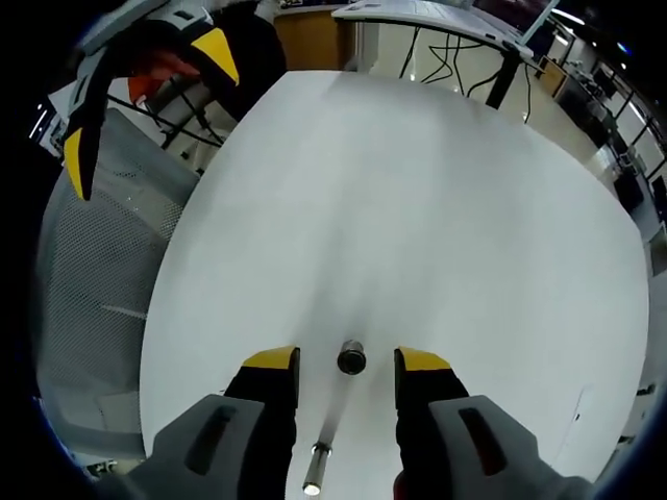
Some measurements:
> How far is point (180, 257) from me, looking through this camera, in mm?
About 189 millimetres.
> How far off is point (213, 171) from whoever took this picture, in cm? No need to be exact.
About 22 centimetres.
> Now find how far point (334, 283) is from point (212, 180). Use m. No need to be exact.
About 0.19 metres.
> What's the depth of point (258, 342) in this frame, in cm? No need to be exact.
About 16 centimetres.
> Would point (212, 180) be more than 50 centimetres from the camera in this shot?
No.
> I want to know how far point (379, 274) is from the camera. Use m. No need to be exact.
About 0.18 metres.
